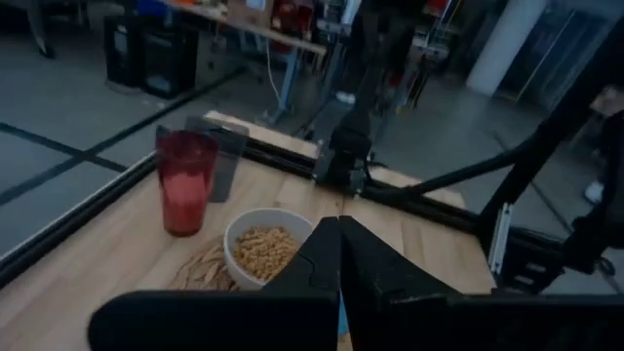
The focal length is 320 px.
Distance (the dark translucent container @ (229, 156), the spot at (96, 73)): 3.11 m
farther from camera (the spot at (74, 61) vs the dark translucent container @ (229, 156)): the spot at (74, 61)
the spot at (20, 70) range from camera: 2.62 m
